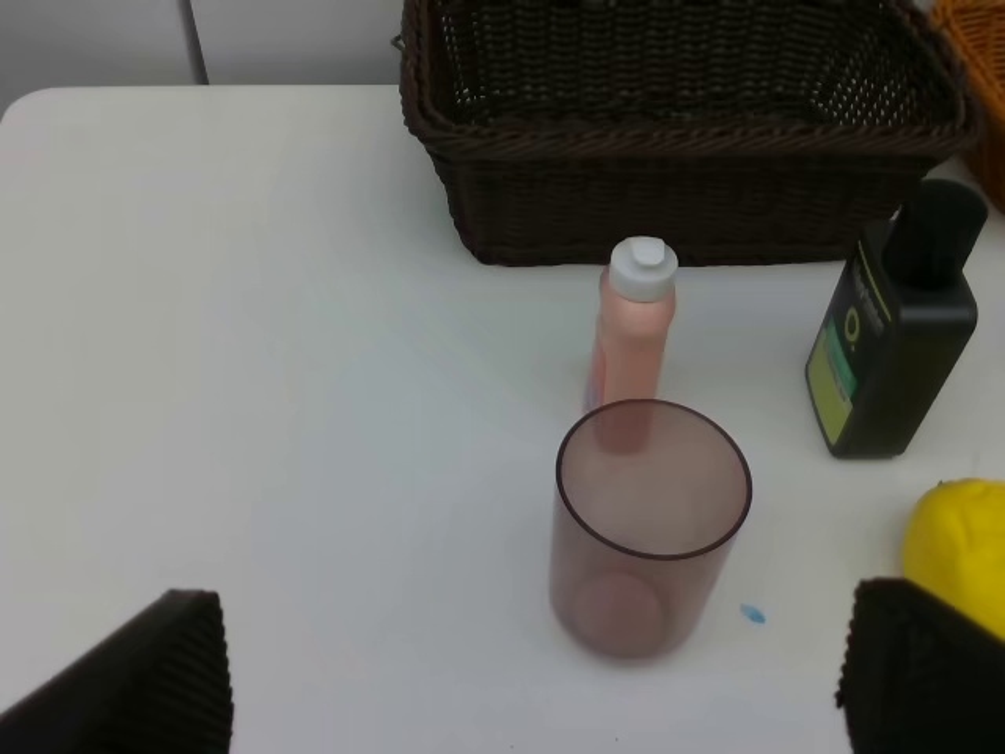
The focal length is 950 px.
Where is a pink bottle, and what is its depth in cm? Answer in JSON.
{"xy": [636, 338], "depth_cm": 40.3}
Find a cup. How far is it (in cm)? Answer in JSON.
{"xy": [650, 525], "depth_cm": 37.3}
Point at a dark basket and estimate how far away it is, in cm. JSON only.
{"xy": [677, 142], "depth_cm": 47.5}
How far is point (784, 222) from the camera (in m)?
0.541
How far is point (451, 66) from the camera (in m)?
0.625
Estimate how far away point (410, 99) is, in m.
0.483
